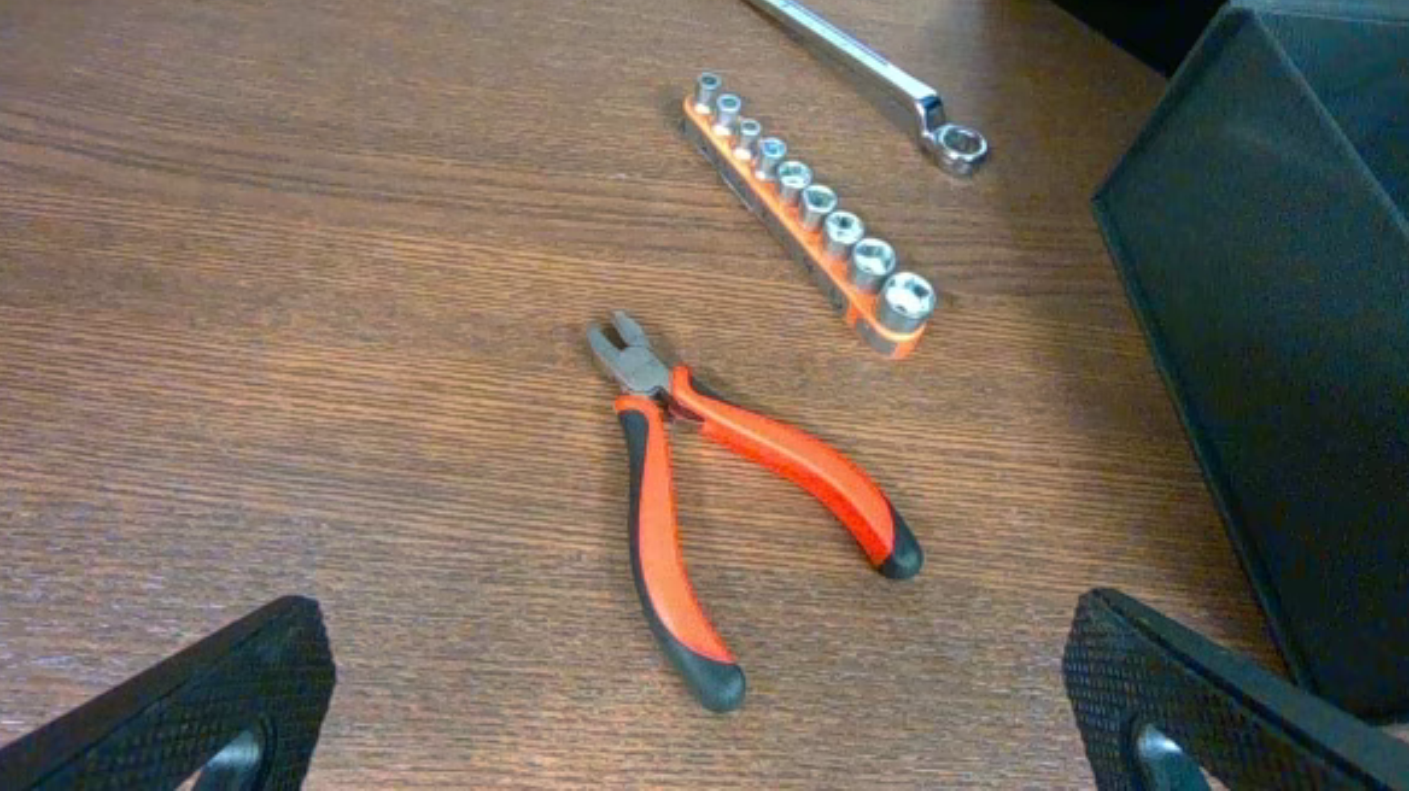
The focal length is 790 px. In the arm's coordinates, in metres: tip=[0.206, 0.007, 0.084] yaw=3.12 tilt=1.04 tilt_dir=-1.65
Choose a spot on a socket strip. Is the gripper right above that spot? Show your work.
Socket strip: at (881, 297)
Spot straight below the gripper: (651, 744)
Error right in the image ~ 0.061 m
Error up in the image ~ 0.117 m
Image right, in the arm's axes = (cos(yaw), sin(yaw)) = (cos(3.12), sin(3.12)) = (-1.000, 0.022)
Image up, in the arm's axes = (-sin(yaw), cos(yaw)) = (-0.022, -1.000)
Move = error right * image right + error up * image up = 0.061 * (-1.000, 0.022) + 0.117 * (-0.022, -1.000) = (-0.064, -0.116) m
Goal = tip + move = (0.206, 0.007) + (-0.064, -0.116) = (0.142, -0.109) m
Length of the move = sqrt((-0.064)**2 + (-0.116)**2) = 0.132 m
Lined up (within 0.02 m)? 0.132 >= 0.02, so no
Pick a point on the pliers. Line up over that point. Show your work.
Pliers: at (662, 396)
Spot straight below the gripper: (651, 744)
Error right in the image ~ -0.001 m
Error up in the image ~ 0.085 m
Image right, in the arm's axes = (cos(yaw), sin(yaw)) = (cos(3.12), sin(3.12)) = (-1.000, 0.022)
Image up, in the arm's axes = (-sin(yaw), cos(yaw)) = (-0.022, -1.000)
Move = error right * image right + error up * image up = -0.001 * (-1.000, 0.022) + 0.085 * (-0.022, -1.000) = (-0.001, -0.085) m
Goal = tip + move = (0.206, 0.007) + (-0.001, -0.085) = (0.205, -0.078) m
Length of the move = sqrt((-0.001)**2 + (-0.085)**2) = 0.085 m
Lined up before the move (within 0.02 m)? 0.085 >= 0.02, so no
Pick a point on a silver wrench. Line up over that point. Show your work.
Silver wrench: at (951, 141)
Spot straight below the gripper: (651, 744)
Error right in the image ~ 0.102 m
Error up in the image ~ 0.202 m
Image right, in the arm's axes = (cos(yaw), sin(yaw)) = (cos(3.12), sin(3.12)) = (-1.000, 0.022)
Image up, in the arm's axes = (-sin(yaw), cos(yaw)) = (-0.022, -1.000)
Move = error right * image right + error up * image up = 0.102 * (-1.000, 0.022) + 0.202 * (-0.022, -1.000) = (-0.106, -0.200) m
Goal = tip + move = (0.206, 0.007) + (-0.106, -0.200) = (0.100, -0.193) m
Length of the move = sqrt((-0.106)**2 + (-0.200)**2) = 0.226 m
Lined up before the move (within 0.02 m)? 0.226 >= 0.02, so no
